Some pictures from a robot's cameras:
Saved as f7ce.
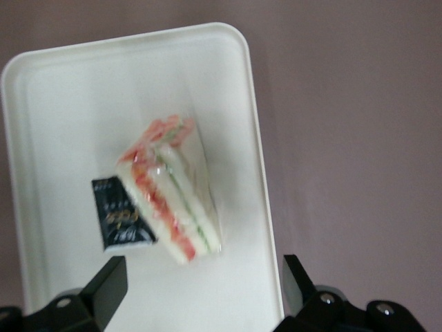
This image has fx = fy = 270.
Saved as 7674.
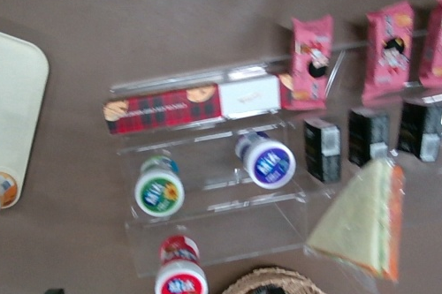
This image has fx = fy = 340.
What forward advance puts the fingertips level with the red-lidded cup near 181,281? ~19.5 cm
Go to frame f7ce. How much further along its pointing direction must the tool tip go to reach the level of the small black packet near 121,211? ~10.3 cm
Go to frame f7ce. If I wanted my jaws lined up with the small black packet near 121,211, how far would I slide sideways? 9.1 cm left
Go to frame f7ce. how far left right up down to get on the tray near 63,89 16.8 cm left, 11.9 cm up
